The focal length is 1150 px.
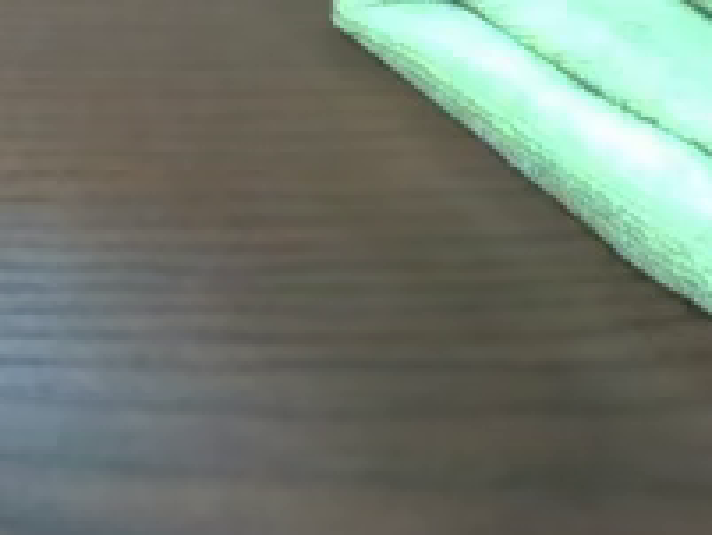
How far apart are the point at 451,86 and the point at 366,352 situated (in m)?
0.063

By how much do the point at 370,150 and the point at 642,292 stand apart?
5.9 centimetres

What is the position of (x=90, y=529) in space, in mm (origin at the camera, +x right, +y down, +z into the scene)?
(-44, 44, 187)

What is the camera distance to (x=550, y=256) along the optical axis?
0.244 m

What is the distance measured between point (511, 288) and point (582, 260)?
17 mm

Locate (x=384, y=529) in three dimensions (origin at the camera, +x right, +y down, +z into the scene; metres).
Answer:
(0.004, 0.045, 0.202)

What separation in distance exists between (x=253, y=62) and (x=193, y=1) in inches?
0.83

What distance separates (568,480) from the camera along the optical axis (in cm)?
21.7

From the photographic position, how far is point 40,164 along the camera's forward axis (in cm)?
22.5

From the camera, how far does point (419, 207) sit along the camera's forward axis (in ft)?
0.796

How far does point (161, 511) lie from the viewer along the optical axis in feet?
0.630

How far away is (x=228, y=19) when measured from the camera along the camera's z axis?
25.9 centimetres

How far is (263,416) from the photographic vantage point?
8.17 inches

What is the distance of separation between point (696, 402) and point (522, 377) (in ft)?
0.105

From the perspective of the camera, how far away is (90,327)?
20.8 centimetres

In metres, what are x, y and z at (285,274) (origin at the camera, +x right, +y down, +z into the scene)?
(-0.014, 0.001, 0.226)

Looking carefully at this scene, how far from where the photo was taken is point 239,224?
0.752ft

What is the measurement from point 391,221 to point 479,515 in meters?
0.062
